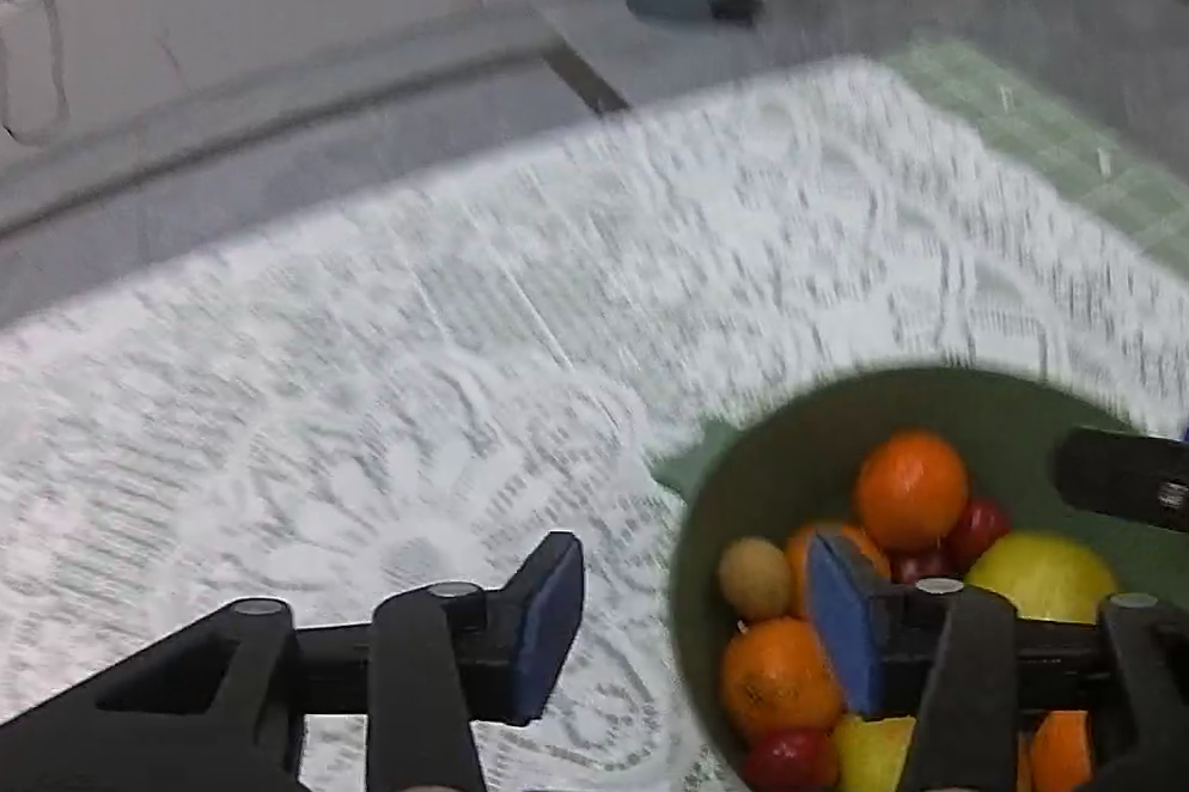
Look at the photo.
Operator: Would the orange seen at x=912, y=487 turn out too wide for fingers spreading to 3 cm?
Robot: yes
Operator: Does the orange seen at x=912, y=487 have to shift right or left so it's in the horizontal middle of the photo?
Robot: left
